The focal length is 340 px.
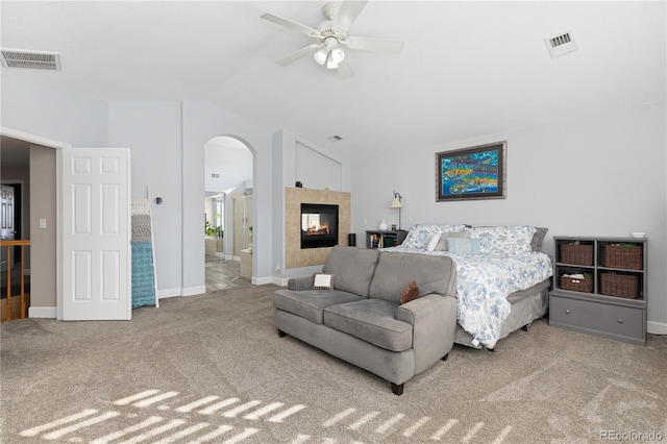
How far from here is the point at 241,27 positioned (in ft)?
11.0

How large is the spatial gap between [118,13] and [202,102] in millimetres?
2503

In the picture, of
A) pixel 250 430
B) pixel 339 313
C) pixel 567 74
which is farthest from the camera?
pixel 567 74

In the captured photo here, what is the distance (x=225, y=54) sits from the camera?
3859 mm

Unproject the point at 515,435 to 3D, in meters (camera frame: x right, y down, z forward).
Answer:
(1.02, 1.20, 1.90)

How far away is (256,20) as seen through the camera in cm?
324

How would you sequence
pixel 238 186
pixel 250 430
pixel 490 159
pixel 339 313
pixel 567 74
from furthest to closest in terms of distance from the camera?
1. pixel 238 186
2. pixel 490 159
3. pixel 567 74
4. pixel 339 313
5. pixel 250 430

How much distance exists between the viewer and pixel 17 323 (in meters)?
3.87

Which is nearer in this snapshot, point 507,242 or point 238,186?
point 507,242

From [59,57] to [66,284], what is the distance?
99.1 inches

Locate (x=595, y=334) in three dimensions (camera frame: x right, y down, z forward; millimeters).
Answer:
(2726, 1165, 3498)

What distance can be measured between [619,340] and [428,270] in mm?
2166

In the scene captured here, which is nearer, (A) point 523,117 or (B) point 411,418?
(B) point 411,418

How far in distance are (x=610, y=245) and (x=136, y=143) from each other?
20.4 ft

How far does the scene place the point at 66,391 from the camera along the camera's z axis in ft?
7.77

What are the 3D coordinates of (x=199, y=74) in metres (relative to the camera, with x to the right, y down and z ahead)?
(-1.72, -1.90, 4.32)

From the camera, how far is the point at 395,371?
230 cm

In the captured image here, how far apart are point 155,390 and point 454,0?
3.76 m

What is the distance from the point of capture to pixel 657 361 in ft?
9.45

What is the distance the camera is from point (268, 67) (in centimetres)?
416

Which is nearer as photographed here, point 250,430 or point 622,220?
point 250,430

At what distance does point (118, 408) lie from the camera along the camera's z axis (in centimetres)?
216

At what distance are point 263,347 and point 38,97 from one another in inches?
149
